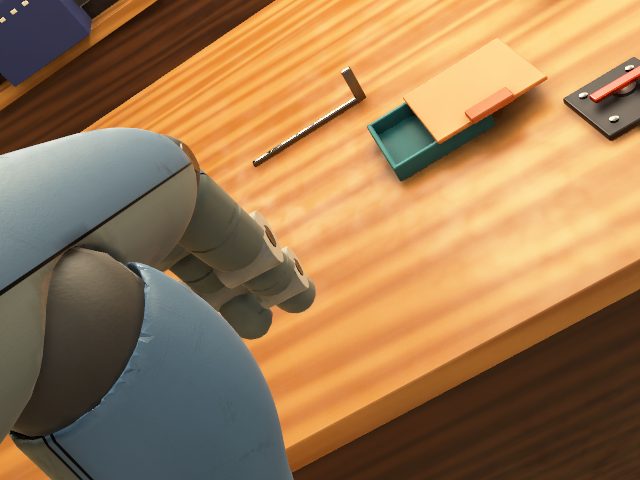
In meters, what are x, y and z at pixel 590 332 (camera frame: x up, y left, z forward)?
(-0.097, -0.285, 0.605)

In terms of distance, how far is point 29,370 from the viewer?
0.314 feet

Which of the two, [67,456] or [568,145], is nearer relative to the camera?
[67,456]

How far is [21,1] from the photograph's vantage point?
1.55 metres

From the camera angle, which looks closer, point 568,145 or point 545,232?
point 545,232

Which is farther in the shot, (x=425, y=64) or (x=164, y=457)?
(x=425, y=64)

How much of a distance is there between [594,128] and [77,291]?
22.20 inches

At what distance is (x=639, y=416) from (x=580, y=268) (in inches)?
16.63

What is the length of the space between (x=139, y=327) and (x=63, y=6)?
174.4 centimetres

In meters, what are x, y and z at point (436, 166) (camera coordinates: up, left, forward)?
(0.081, -0.129, 0.635)

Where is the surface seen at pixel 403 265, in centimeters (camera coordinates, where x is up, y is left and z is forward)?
(-2.5, -8.3, 57.2)

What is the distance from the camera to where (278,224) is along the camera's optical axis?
0.71m

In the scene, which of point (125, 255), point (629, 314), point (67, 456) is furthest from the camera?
point (629, 314)

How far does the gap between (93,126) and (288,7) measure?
47.4 cm

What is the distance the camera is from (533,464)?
78.8 centimetres

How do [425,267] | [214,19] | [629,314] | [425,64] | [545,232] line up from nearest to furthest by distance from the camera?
1. [545,232]
2. [425,267]
3. [629,314]
4. [425,64]
5. [214,19]

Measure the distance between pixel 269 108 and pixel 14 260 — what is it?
82.0cm

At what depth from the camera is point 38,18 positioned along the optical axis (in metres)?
1.59

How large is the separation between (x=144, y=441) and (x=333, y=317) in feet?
1.53

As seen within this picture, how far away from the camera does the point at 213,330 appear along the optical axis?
12.5 cm

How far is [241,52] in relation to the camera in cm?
106.8

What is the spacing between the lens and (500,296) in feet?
1.64

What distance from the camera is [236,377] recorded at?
12.5 cm
